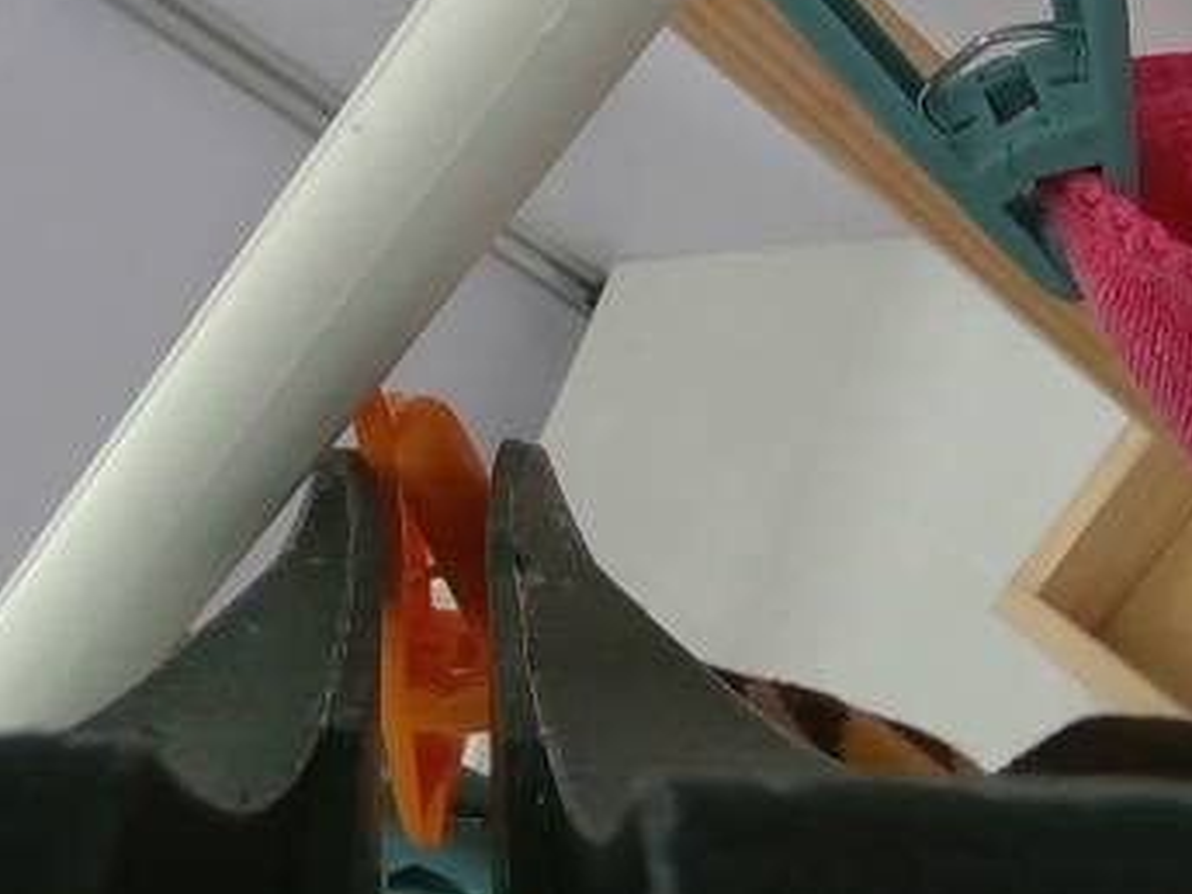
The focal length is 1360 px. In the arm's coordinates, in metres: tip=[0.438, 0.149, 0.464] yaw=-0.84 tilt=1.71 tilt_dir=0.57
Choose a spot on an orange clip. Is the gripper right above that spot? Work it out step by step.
Orange clip: pixel (431, 677)
Where the gripper would land: (450, 472)
Gap right in the image ≈ -0.001 m
Gap up in the image ≈ -0.026 m
Image right, in the arm's axes = (cos(yaw), sin(yaw)) = (cos(-0.84), sin(-0.84)) = (0.667, -0.745)
Image up, in the arm's axes = (-sin(yaw), cos(yaw)) = (0.745, 0.667)
Move = gap right × image right + gap up × image up = -0.001 × (0.667, -0.745) + (-0.026) × (0.745, 0.667) = (-0.020, -0.017) m
Goal = tip + move = (0.438, 0.149) + (-0.020, -0.017) = (0.418, 0.132) m
Length of the move = √((-0.020)² + (-0.017)²) = 0.026 m
Lined up (within 0.02 m)? 0.026 ≥ 0.02, so no
